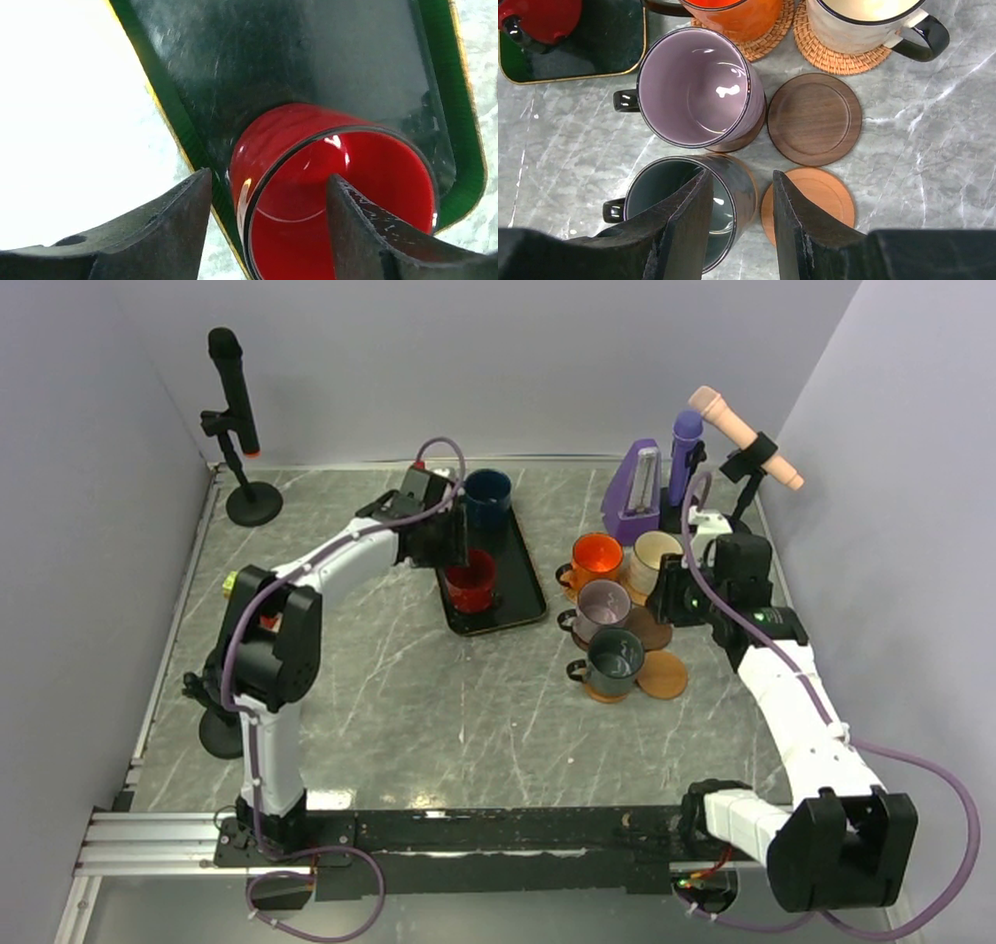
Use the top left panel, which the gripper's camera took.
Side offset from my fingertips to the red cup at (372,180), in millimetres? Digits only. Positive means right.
55
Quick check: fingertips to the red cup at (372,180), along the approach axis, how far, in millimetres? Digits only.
22
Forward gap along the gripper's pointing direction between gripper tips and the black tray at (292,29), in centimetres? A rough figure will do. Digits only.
10
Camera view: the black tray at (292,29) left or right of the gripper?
right
